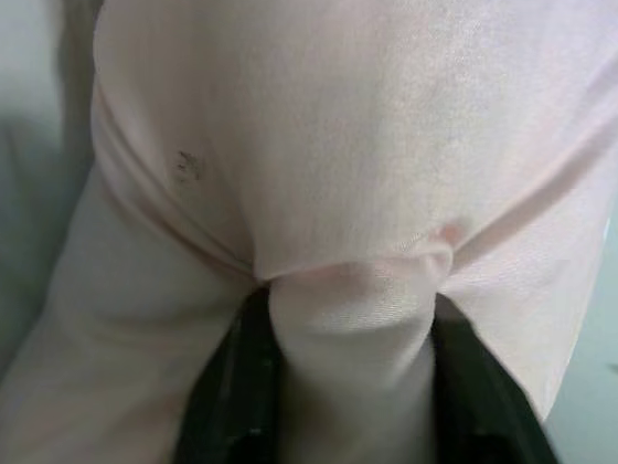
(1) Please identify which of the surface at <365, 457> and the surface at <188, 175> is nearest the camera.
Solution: the surface at <365, 457>
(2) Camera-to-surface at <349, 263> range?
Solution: 2.7 inches
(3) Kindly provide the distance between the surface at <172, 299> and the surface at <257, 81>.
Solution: 2.3 inches
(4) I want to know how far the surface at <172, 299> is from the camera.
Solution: 4.1 inches
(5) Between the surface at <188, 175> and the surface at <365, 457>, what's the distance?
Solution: 2.5 inches
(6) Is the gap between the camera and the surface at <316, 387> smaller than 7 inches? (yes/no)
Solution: yes
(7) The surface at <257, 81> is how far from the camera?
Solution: 2.6 inches
